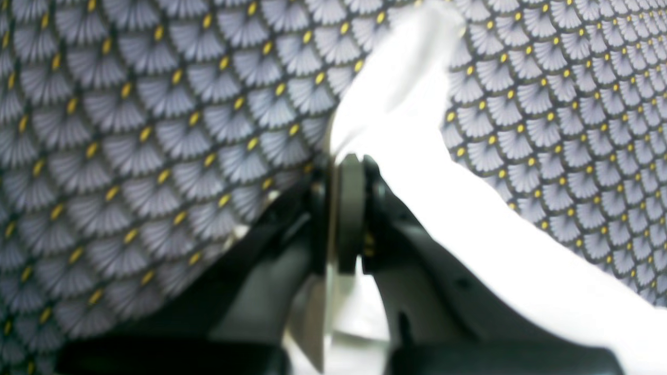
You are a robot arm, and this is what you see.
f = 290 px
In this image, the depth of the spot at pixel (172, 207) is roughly 6.8 in.
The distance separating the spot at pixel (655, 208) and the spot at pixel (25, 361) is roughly 18.7 in.
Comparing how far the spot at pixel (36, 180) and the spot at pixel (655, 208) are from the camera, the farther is the spot at pixel (655, 208).
